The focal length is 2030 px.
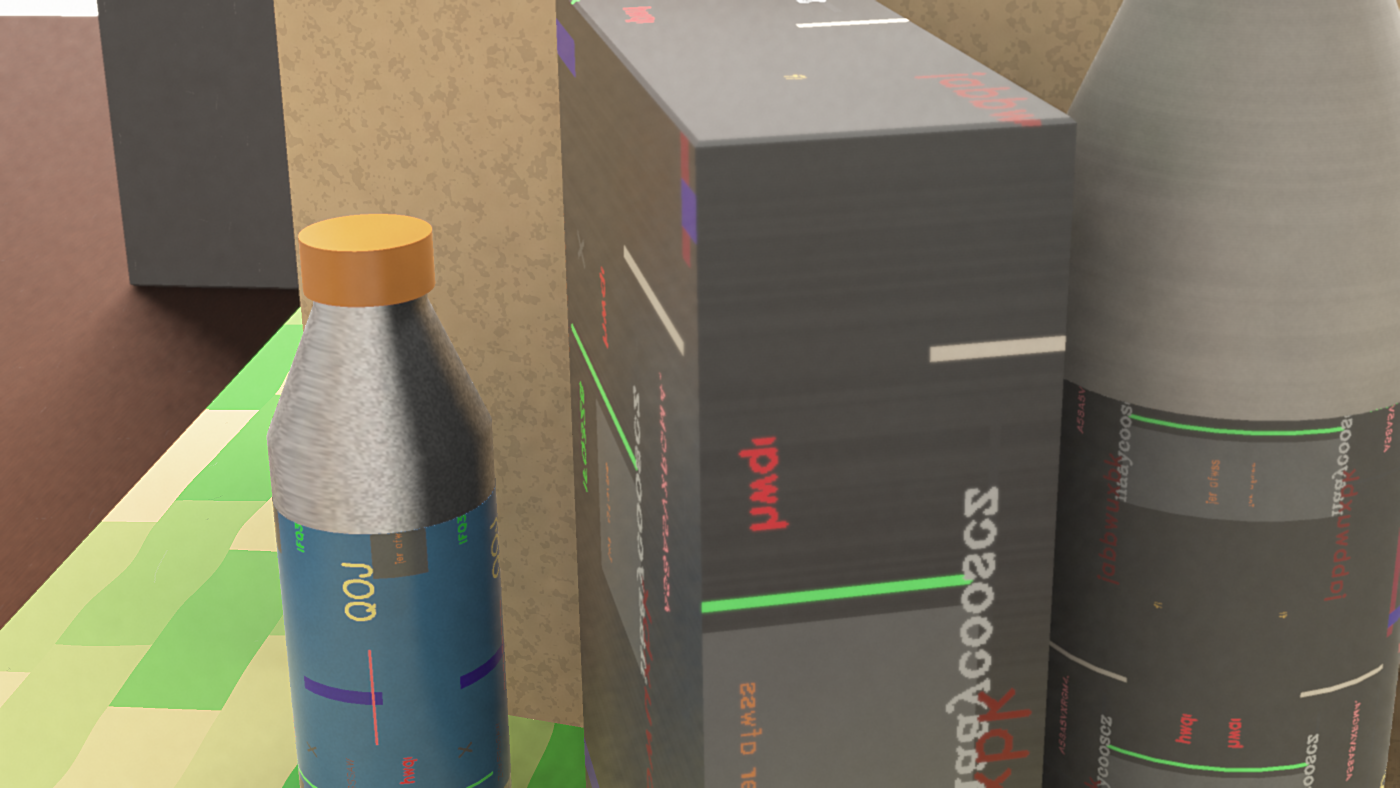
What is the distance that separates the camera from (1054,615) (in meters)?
0.400

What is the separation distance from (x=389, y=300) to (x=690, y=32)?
10.3 centimetres

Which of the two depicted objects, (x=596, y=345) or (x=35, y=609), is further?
(x=35, y=609)

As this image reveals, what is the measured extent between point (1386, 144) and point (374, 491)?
227 mm

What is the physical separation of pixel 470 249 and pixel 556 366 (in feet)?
0.122

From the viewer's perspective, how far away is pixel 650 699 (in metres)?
0.401

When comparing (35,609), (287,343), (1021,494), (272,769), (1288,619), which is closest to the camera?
(1021,494)

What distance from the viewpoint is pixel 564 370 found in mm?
523

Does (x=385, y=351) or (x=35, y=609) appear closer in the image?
(x=385, y=351)

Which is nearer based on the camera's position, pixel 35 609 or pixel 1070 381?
pixel 1070 381

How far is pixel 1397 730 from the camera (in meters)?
0.482

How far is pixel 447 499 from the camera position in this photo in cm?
46.2

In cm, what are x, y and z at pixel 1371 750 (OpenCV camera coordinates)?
(13.2, 7.0, 39.9)

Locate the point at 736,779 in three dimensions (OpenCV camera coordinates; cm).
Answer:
(0.6, 6.6, 34.9)

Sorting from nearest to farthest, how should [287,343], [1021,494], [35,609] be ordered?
[1021,494] < [35,609] < [287,343]

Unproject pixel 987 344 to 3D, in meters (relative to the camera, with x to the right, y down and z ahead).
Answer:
(0.047, -0.008, 0.330)

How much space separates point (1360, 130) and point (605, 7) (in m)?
0.152

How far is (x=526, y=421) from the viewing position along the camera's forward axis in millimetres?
532

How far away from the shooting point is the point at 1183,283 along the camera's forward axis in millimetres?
358

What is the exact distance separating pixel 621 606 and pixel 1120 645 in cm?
10.6

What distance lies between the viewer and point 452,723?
0.481m

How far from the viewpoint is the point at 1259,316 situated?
0.355m

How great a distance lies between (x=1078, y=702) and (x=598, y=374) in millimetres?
121
